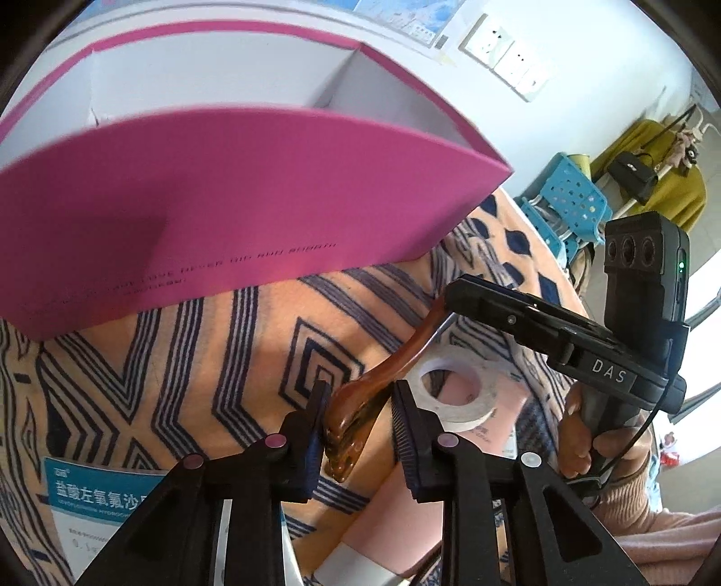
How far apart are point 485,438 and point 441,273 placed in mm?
132

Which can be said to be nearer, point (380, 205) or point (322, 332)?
point (380, 205)

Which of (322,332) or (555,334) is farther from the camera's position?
(322,332)

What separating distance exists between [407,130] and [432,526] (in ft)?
0.54

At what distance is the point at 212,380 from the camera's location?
0.11 meters

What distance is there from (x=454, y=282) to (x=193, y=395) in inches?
5.57

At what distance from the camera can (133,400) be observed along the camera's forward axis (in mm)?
90

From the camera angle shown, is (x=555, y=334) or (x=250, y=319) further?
(x=250, y=319)

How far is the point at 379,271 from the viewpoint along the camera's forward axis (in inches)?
7.52

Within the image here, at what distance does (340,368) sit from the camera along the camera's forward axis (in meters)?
0.15

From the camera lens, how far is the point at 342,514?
0.355ft

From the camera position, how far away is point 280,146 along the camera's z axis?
7.1cm

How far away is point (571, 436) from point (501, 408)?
59 millimetres

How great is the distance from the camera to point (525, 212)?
73.6 cm

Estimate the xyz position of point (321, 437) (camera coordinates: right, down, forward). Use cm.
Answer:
(-1.4, 4.3, 9.1)

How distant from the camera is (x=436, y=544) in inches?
3.62

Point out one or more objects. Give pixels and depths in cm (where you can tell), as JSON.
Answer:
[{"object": "brown comb-like massager", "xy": [361, 401], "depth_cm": 10.4}, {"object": "white tape roll", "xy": [455, 392], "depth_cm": 15.2}, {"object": "blue-and-white medicine box", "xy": [104, 501]}]

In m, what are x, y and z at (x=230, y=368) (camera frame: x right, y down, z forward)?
(-0.063, 0.025, 0.121)
